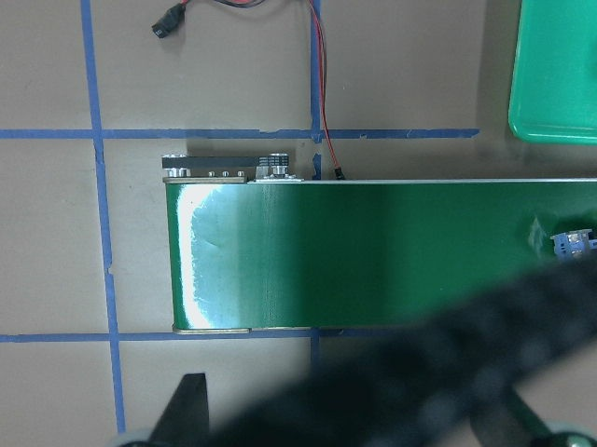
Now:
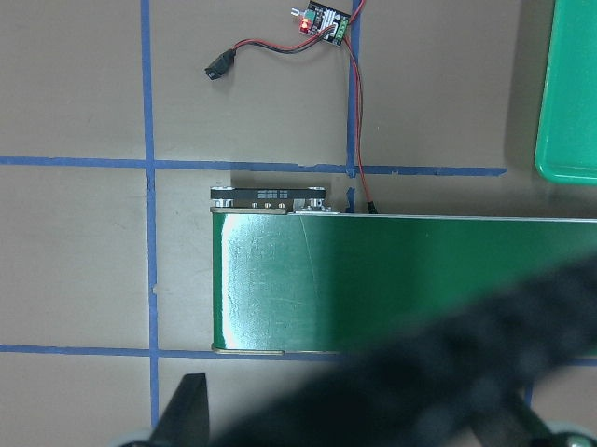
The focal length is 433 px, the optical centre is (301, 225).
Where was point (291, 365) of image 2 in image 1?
[260, 343]
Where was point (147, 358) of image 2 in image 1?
[107, 343]
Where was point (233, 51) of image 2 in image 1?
[182, 6]
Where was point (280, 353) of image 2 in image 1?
[246, 331]
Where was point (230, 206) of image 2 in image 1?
[185, 175]
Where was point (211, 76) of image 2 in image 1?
[158, 34]
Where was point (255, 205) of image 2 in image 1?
[211, 174]
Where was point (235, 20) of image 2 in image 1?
out of view
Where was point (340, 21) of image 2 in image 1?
out of view
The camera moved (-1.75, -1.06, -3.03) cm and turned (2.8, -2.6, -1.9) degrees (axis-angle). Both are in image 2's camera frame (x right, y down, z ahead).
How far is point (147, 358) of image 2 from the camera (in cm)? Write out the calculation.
Match in image 1: (107, 343)
Lens distortion: small
Corrected for the turn = (107, 343) rotated by (-2.8, 2.6, 1.9) degrees = (123, 357)
Shift in x = 123 - 147 = -24 px
Pixels from centre = 123 - 301 = -178 px
Depth = (focal length * move right - pixels from centre * move ahead) / shift = (433 * (-1.75) - (-178) * (-3.03)) / (-24) = (-757.75 - 539.34) / (-24) = -1297.09 / (-24) = 54.0 cm
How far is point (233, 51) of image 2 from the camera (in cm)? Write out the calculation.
Match in image 1: (182, 6)
Lens distortion: small
Corrected for the turn = (182, 6) rotated by (-2.8, 2.6, 1.9) degrees = (212, 31)
Shift in x = 212 - 233 = -21 px
Pixels from centre = 212 - 301 = -89 px
Depth = (focal length * move right - pixels from centre * move ahead) / shift = (433 * (-1.75) - (-89) * (-3.03)) / (-21) = (-757.75 - 269.67) / (-21) = -1027.42 / (-21) = 48.9 cm
